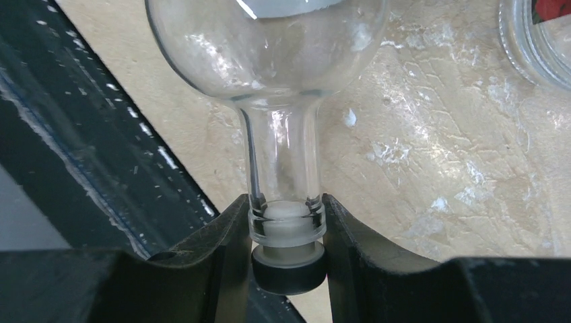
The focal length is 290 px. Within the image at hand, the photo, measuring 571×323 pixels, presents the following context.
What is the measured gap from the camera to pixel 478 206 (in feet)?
0.581

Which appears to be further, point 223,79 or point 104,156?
point 104,156

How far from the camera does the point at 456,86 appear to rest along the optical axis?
16.3 centimetres

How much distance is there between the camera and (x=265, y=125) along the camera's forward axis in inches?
4.80

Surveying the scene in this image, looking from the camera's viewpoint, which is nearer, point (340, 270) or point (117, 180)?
point (340, 270)

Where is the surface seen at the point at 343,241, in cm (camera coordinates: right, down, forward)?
(1.8, 2.6, 10.2)

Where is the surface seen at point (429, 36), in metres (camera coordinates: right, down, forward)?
(0.076, -0.071, 0.159)

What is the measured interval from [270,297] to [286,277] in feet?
0.369

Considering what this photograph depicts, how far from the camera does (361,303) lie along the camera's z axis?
0.083 m

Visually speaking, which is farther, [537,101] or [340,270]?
[537,101]

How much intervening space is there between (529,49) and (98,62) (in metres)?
0.255

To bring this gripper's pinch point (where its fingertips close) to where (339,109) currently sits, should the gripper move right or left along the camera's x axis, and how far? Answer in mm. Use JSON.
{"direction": "right", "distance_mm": 31}

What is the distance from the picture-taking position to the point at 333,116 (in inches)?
6.96

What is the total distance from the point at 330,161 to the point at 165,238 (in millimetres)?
130

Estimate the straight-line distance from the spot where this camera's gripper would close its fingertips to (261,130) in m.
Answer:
0.049

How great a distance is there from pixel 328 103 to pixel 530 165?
0.122 m

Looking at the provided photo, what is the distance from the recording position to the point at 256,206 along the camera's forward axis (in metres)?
0.126

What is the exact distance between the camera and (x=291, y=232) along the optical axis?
116 mm

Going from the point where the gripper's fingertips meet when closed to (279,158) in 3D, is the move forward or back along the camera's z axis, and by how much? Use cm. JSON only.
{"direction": "back", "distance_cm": 2.3}

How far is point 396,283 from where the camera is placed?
6.1 cm

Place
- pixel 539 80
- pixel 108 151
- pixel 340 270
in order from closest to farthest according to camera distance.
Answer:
1. pixel 340 270
2. pixel 539 80
3. pixel 108 151

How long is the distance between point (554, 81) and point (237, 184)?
191 millimetres

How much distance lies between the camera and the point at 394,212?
18.6 cm

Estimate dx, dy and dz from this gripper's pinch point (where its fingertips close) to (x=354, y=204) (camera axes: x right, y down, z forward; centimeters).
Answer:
(4.3, -0.1, 4.0)

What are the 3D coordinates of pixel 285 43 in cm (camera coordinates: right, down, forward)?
(-0.2, -4.5, 10.7)

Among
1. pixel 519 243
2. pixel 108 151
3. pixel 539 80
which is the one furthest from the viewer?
pixel 108 151

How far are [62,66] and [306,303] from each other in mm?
232
